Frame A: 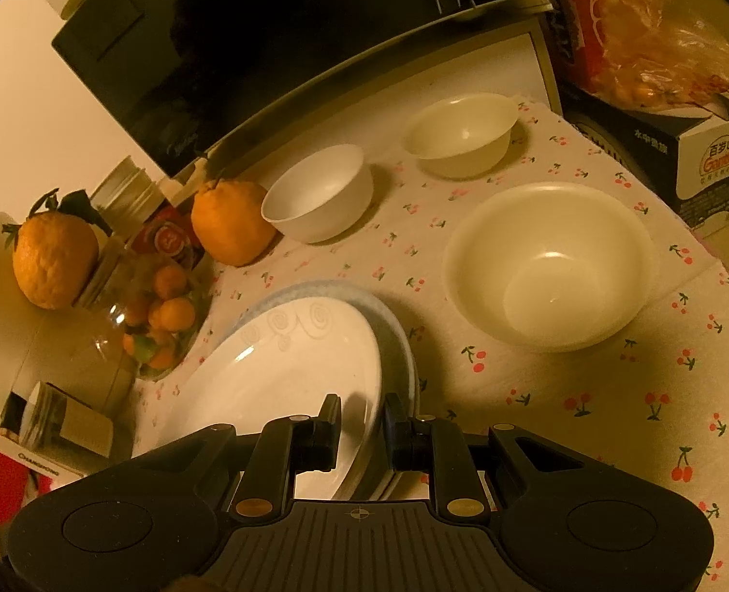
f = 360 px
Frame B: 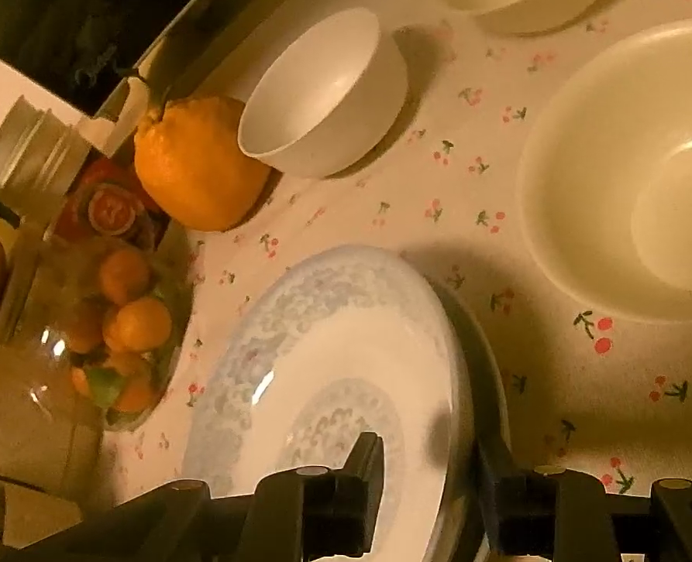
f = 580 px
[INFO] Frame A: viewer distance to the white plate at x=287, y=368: 201mm
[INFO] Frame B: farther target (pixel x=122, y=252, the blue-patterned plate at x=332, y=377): pixel x=122, y=252
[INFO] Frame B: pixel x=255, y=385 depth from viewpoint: 228mm
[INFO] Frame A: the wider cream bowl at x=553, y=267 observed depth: 198mm
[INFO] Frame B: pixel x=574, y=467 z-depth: 167mm
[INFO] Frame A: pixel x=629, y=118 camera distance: 354mm
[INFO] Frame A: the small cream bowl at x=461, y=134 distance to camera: 315mm
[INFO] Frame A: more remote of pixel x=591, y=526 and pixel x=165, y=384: pixel x=165, y=384
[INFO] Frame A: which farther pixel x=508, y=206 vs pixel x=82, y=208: pixel x=82, y=208
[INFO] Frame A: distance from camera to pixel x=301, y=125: 365mm
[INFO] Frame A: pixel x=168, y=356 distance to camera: 315mm
